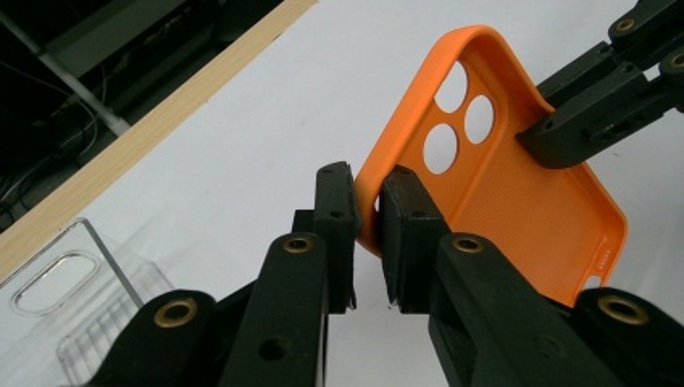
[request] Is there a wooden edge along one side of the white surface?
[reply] Yes, a light wooden edge runs along the white surface.
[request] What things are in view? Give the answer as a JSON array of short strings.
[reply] ["orange phone case", "clear plastic object with an oval cutout", "black gripper in the foreground", "second black gripper", "white surface", "wooden edge", "cables"]
[request] Estimate the camera's range to the point at [386, 118]. No need to be exact. Write numbers in words.
[reply] Thirty-three centimetres.
[request] Relative to the camera, is the point at [413, 210] nearer than the point @ [523, 210]?
[reply] Yes.
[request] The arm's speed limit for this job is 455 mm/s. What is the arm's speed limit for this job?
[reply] 455 mm/s
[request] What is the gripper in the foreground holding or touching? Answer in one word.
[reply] Case
[request] Which is closer to where the photo was taken from, the point at [162, 86] or the point at [379, 76]?
[reply] The point at [379, 76].
[request] From this vantage point, how far off is the point at [655, 137]? No need to be exact. Write numbers in words.
[reply] Twenty-five centimetres.
